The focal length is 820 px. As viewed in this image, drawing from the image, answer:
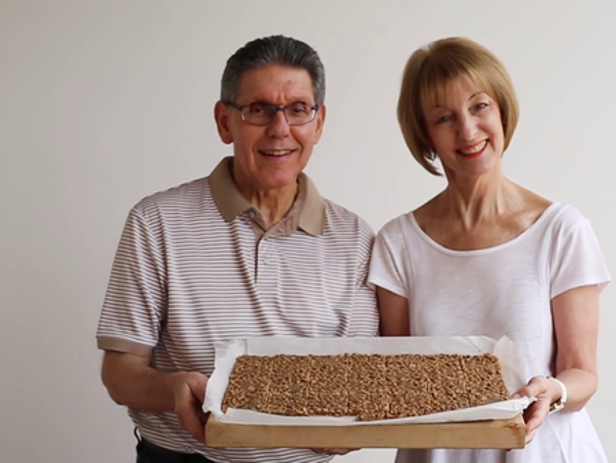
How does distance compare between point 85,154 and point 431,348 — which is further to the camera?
point 85,154

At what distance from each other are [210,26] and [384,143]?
30.1 inches

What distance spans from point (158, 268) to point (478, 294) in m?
0.72

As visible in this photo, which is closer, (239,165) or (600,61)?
(239,165)

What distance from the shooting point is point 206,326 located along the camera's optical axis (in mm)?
1862

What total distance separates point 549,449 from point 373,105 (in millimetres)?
1591

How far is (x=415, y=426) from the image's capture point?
1.44 metres

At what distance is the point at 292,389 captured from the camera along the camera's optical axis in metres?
1.60

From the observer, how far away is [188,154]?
301cm

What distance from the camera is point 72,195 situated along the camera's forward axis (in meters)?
3.00

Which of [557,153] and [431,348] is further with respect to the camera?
[557,153]

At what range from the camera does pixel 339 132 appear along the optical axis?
9.88ft

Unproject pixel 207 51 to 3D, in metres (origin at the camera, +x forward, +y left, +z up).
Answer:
(3.00, 0.36, 0.65)

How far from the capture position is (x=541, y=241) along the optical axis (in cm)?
180

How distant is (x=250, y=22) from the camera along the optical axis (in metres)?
3.01

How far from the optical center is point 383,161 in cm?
301

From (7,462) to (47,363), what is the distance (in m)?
0.41

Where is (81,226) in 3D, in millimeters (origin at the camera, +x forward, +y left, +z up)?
(3003, 817, 20)

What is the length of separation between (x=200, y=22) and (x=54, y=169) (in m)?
0.75

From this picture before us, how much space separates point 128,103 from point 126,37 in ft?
0.78

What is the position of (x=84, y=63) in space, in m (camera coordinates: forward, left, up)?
(3.00, 0.81, 0.60)
